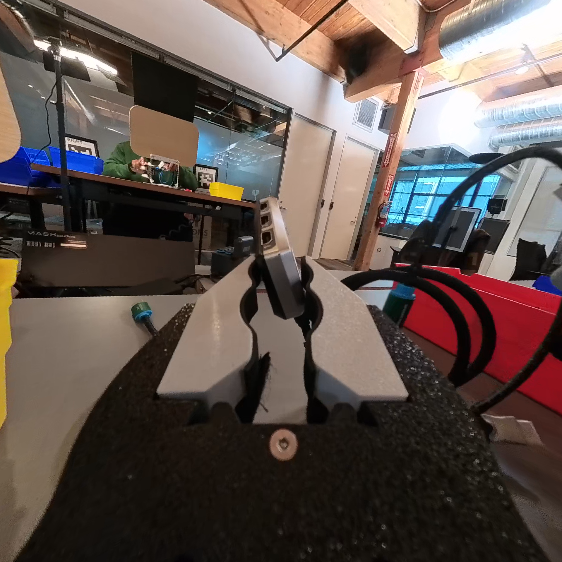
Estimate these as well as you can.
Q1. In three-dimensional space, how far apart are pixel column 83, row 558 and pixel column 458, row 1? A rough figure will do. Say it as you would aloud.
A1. Four hundred sixty-one centimetres

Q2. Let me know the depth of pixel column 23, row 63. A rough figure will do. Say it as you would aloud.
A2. Two hundred forty-one centimetres

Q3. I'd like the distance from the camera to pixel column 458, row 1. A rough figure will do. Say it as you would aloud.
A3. Two hundred sixty-six centimetres

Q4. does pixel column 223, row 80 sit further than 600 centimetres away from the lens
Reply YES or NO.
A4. NO

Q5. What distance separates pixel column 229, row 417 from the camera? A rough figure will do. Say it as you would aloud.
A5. Six centimetres

